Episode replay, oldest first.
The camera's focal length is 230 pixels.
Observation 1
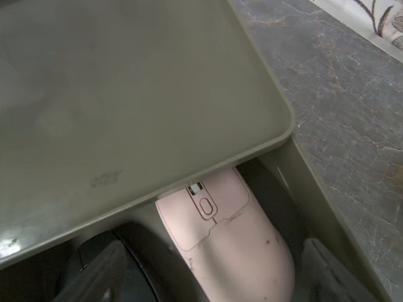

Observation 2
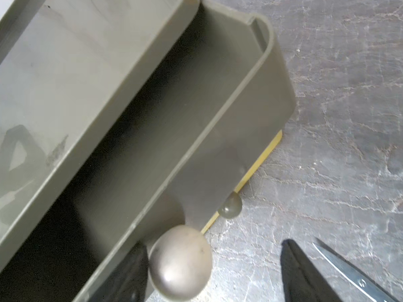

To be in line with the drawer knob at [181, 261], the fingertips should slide 1 cm to the left.
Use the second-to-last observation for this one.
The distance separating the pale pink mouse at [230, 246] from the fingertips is 4 cm.
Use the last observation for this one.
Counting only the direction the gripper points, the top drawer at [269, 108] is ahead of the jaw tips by 3 cm.
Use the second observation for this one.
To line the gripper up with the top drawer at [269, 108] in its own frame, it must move 5 cm up.
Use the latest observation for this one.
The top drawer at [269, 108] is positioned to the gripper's right.
